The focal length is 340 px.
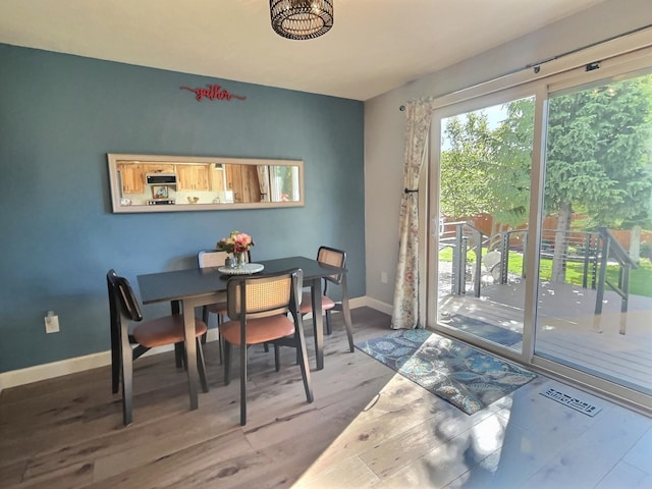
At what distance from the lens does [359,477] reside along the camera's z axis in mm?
1605

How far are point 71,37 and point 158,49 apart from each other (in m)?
0.52

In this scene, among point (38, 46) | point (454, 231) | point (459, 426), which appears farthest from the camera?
point (454, 231)

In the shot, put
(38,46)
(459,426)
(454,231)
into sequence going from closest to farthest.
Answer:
(459,426) < (38,46) < (454,231)

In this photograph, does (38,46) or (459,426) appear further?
(38,46)

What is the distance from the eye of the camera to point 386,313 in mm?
3881

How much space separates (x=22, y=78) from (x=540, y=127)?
366cm

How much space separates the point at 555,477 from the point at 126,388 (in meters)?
2.30

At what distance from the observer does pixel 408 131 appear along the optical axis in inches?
128

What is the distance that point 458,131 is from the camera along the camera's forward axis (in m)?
3.04

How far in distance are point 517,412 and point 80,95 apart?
3716 mm

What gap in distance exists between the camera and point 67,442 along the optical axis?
190cm

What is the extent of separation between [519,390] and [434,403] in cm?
62

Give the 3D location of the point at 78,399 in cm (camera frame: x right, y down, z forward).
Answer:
(-168, 106, 231)

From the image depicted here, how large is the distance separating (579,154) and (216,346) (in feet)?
10.6

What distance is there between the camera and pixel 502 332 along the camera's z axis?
9.96 ft

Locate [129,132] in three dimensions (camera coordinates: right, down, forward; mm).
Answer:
(-1579, -898, 2736)

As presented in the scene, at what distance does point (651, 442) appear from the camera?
1765 mm

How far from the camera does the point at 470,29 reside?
7.51 feet

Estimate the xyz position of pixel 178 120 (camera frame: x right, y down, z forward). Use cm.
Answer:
(-126, -106, 292)

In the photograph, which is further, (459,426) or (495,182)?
(495,182)

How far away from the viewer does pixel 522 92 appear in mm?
2467

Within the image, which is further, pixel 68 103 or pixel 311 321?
pixel 311 321
